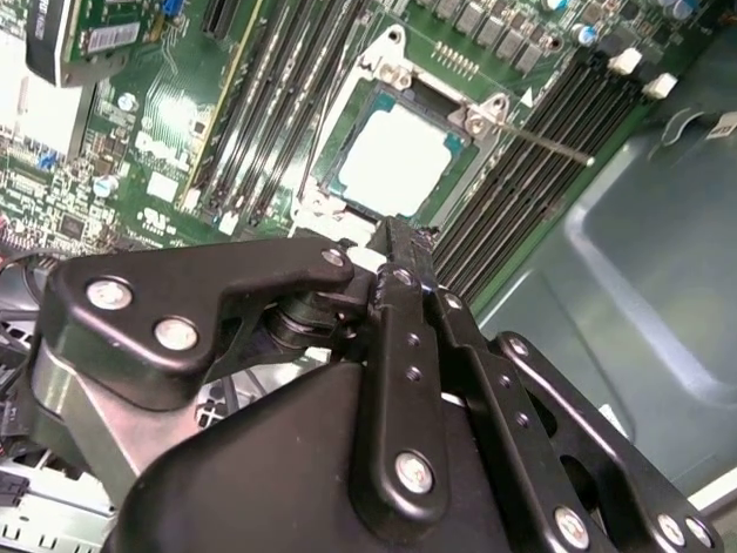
Compute the depth of the spot at (413, 112) in camera coordinates. 207 mm
At what distance from the camera does the spot at (113, 222) appear? 242 mm
Which is closer to the camera if you compare the spot at (155, 330) and the spot at (311, 268)? The spot at (155, 330)
